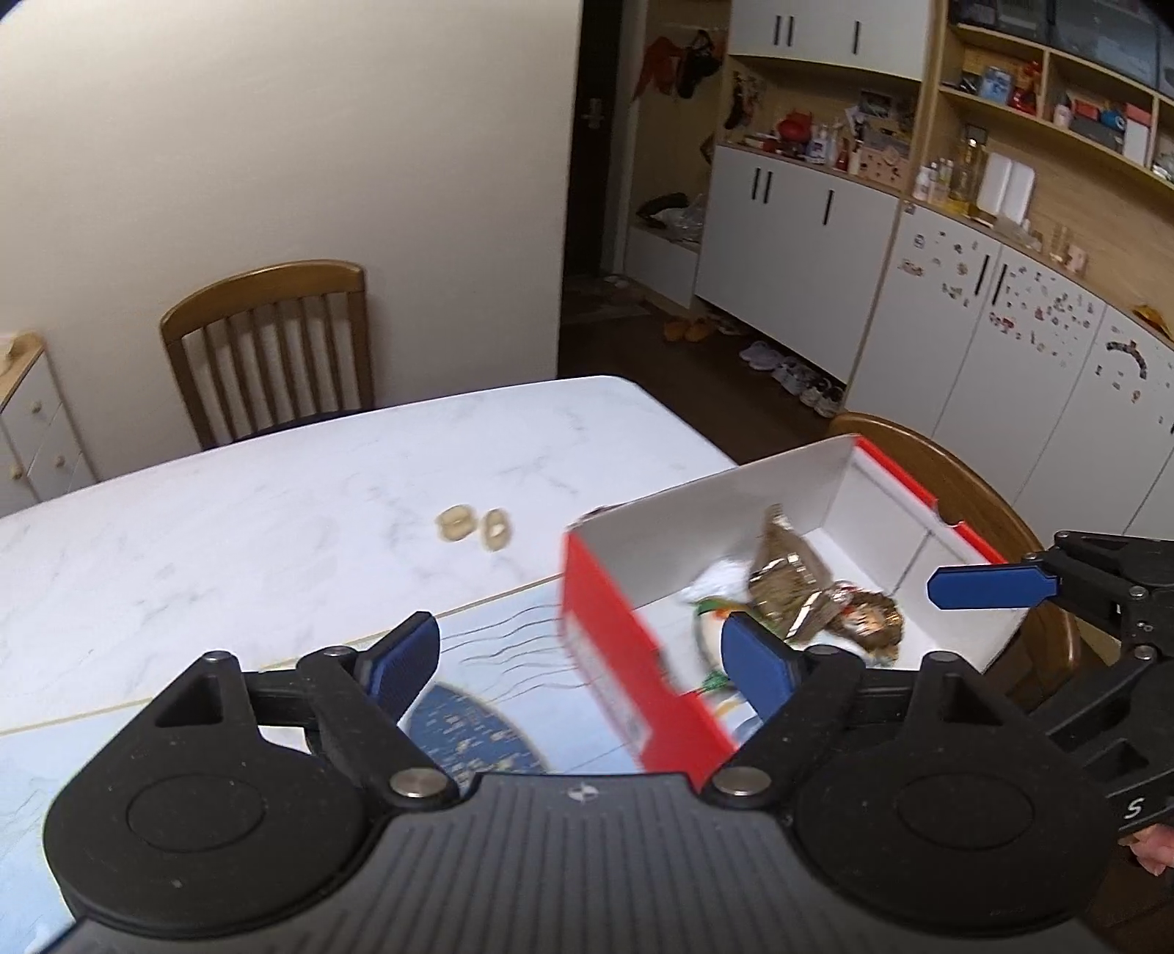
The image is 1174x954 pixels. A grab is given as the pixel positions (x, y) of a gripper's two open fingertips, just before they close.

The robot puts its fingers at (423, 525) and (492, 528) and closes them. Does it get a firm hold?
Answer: No

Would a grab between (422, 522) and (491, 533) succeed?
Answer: No

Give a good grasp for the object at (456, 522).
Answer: [[434, 534], [481, 520]]

